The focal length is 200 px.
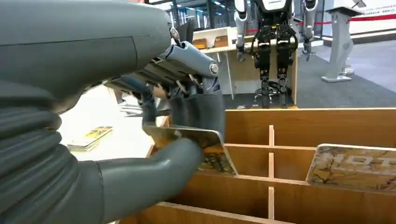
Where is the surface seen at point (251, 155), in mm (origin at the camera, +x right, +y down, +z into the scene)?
(40, 32, 150)

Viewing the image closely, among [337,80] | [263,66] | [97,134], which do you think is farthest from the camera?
[337,80]

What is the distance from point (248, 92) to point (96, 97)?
237.7 centimetres

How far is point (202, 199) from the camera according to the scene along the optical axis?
6.03 inches

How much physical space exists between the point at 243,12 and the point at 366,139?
2.061 metres

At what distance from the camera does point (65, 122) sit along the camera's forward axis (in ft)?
1.482

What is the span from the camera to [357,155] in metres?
0.088

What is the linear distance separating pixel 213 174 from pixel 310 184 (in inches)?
2.34

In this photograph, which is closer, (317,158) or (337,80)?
(317,158)

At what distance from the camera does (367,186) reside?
0.352 feet

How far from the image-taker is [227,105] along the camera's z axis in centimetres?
250.4

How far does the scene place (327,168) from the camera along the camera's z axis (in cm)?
10.4

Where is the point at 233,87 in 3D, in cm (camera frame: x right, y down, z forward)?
(47.2, -33.5, 268.9)

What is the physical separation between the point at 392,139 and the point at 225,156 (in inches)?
4.80

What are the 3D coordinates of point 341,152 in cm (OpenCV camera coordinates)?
(6.5, 1.8, 9.0)

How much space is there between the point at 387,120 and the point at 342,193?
0.221 feet

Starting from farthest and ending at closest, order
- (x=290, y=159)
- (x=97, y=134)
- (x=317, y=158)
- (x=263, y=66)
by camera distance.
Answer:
(x=263, y=66), (x=97, y=134), (x=290, y=159), (x=317, y=158)

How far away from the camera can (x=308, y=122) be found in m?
0.155

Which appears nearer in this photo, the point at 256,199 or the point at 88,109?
the point at 256,199

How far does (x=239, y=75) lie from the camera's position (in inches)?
102.12

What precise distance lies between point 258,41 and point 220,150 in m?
2.020

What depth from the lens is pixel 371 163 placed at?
0.298ft
